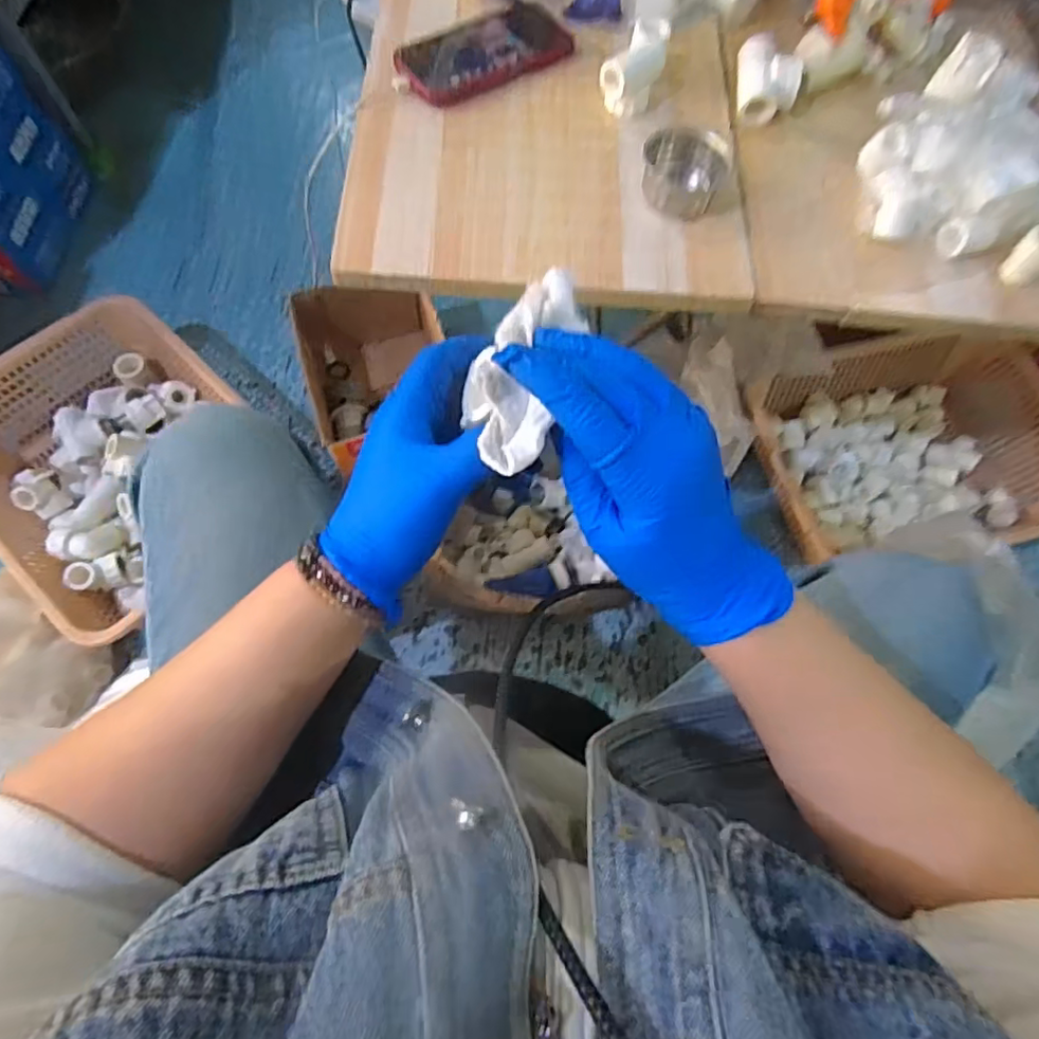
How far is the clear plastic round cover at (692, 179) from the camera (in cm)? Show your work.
Edge pixels: (686, 126), (686, 222)
Real size ≈ 8.2 cm
Size in pixels = 222 − 126 = 96 px
Focal length ≈ 650 px
Depth = focal length × real size / size in pixels = 650 × 8.2 / 96 = 55.5 cm
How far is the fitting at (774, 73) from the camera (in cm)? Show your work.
Edge pixels: (765, 32), (765, 124)
Real size ≈ 8.6 cm
Size in pixels = 124 − 32 = 92 px
Depth = focal length × real size / size in pixels = 650 × 8.6 / 92 = 60.8 cm
